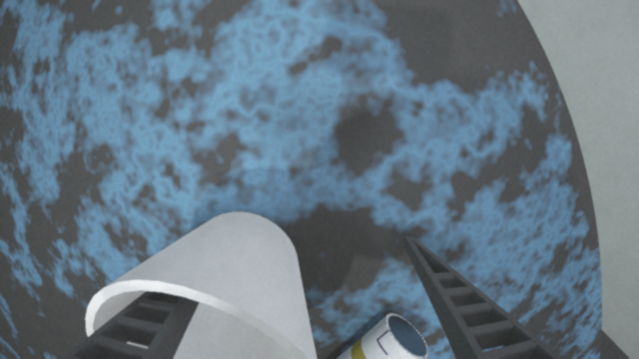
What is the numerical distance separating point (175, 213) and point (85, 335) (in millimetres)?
163

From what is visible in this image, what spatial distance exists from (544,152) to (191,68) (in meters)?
0.185

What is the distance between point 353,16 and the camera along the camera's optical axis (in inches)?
4.59

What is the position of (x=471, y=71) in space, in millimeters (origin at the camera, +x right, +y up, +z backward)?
(71, 51, -122)

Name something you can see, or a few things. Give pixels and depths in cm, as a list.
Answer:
- cup (229,280): 7.1 cm

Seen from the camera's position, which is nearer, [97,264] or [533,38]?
[533,38]

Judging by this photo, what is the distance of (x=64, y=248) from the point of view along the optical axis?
0.482 feet

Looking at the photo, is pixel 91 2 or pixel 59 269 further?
pixel 59 269

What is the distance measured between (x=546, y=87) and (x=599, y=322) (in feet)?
0.789

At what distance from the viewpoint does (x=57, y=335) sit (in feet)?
0.564

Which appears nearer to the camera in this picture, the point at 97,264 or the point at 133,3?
the point at 133,3

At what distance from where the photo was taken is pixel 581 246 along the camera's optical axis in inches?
5.84

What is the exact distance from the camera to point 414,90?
0.125 m

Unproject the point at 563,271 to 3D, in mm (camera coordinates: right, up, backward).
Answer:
(169, -64, -153)

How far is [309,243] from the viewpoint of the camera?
14.3 cm

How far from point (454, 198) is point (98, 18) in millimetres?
209

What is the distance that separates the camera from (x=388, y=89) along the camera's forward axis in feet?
0.410

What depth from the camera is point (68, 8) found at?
0.357ft
